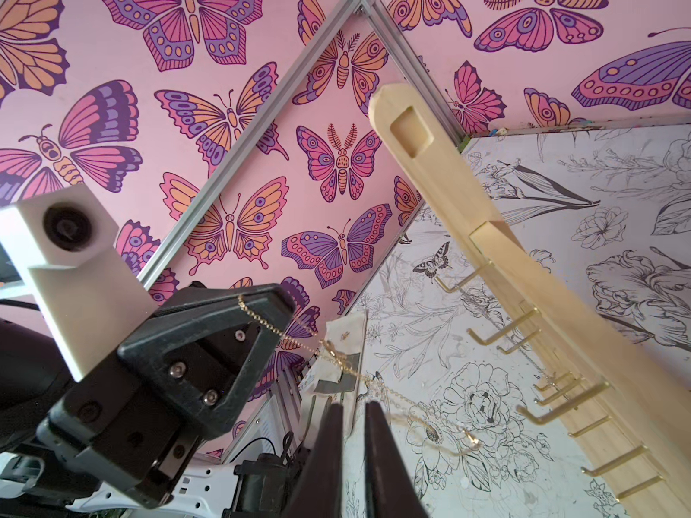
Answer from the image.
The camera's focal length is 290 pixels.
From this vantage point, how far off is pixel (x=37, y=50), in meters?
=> 0.459
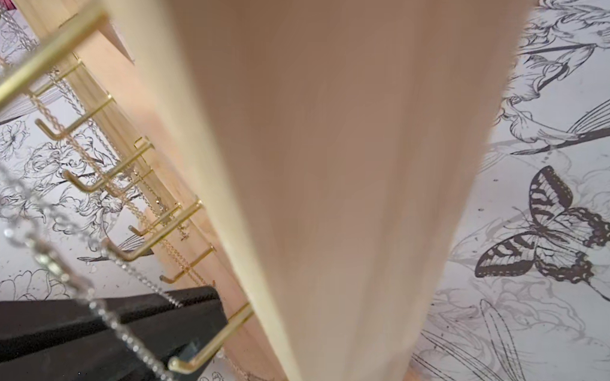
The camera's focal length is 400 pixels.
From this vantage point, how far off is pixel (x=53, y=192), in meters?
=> 0.390
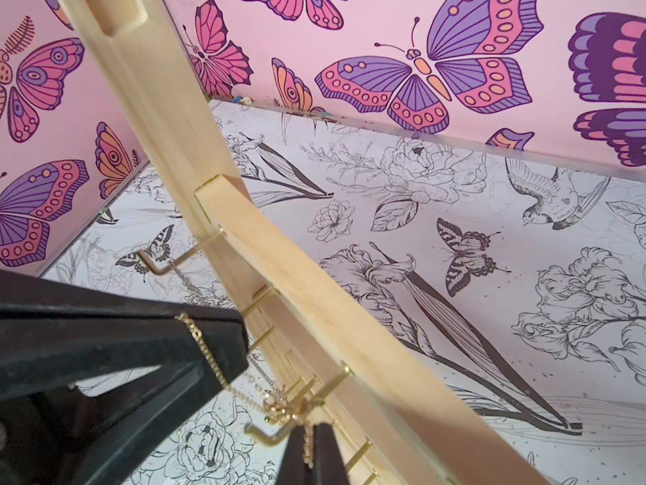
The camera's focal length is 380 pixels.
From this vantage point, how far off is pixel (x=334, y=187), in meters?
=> 0.529
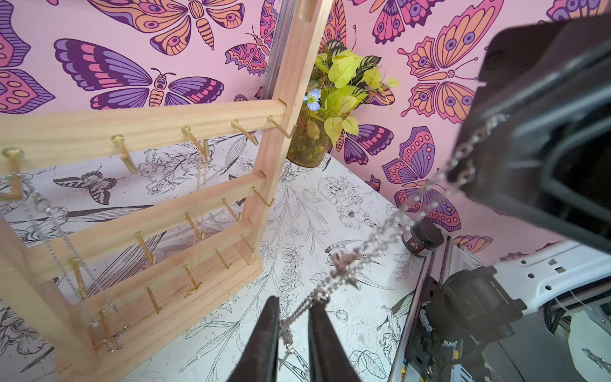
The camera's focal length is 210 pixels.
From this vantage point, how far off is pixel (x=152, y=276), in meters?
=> 0.233
